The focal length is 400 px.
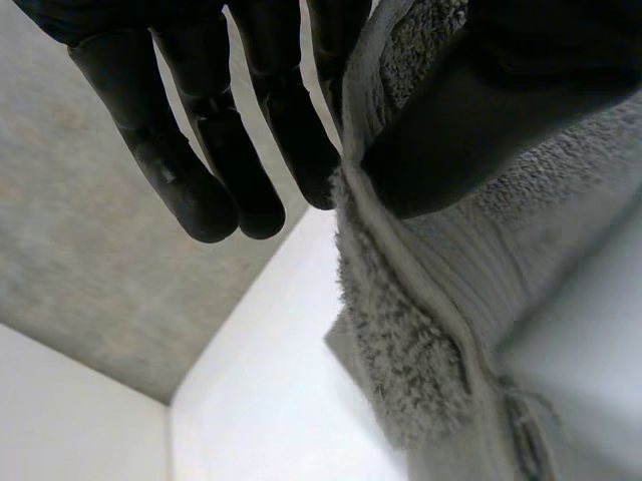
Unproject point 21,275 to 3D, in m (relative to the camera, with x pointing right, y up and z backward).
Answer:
(-0.470, -0.049, -0.610)

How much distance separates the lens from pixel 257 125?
71.8cm

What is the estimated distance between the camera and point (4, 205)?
59.2cm

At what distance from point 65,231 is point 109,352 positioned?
21.5 centimetres

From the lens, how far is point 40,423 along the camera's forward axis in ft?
1.567

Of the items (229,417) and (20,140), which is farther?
(20,140)

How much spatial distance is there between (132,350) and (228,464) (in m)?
0.352

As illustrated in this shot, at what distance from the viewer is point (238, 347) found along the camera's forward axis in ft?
1.967

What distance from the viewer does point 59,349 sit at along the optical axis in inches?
25.19

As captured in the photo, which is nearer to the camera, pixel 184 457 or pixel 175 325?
pixel 184 457

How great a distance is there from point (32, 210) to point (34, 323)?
180 millimetres

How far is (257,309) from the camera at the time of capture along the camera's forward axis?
2.086 ft

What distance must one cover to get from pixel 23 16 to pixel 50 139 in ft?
0.581

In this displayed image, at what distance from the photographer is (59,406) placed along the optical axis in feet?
1.719

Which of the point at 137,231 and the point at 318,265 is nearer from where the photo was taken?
the point at 318,265

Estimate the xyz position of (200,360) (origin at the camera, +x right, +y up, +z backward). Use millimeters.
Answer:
(-221, -212, -712)

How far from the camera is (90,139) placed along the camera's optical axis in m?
0.623
